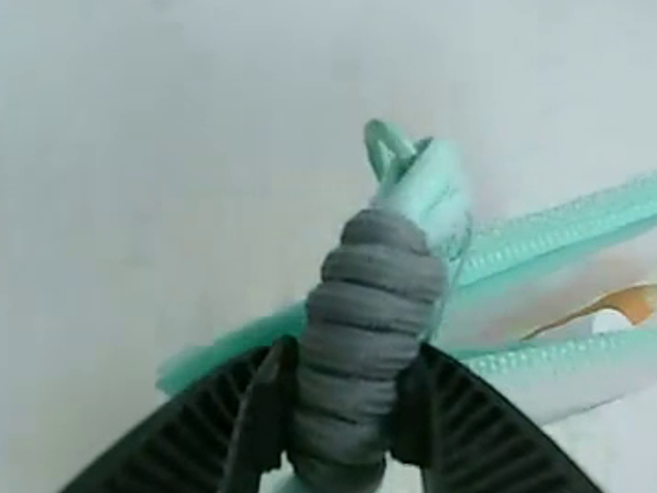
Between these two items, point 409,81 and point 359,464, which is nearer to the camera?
point 359,464

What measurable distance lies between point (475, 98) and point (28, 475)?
248mm

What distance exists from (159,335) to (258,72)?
5.10 inches

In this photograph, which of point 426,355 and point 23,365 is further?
point 23,365

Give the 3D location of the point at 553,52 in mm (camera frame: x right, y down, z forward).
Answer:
(106, -92, 384)

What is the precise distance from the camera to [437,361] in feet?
0.433

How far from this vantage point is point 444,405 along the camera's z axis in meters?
0.119

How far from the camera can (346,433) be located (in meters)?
0.131

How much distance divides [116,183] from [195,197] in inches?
1.43

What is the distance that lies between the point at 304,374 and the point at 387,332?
0.61 inches

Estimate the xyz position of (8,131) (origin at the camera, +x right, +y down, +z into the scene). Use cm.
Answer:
(-14.4, -5.2, 38.6)

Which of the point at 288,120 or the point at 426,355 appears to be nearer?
the point at 426,355

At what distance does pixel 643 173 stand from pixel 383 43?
0.440 feet

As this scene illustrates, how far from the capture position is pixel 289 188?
0.371 m

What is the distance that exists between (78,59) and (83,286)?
0.361 ft

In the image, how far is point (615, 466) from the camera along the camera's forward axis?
1.073ft

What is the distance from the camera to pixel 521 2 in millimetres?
393

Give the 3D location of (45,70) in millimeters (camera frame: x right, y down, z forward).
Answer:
(-131, -82, 395)

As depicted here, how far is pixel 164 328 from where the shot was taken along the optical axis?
0.355m

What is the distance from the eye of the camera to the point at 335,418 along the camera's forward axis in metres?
0.134

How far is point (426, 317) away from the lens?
0.137 metres
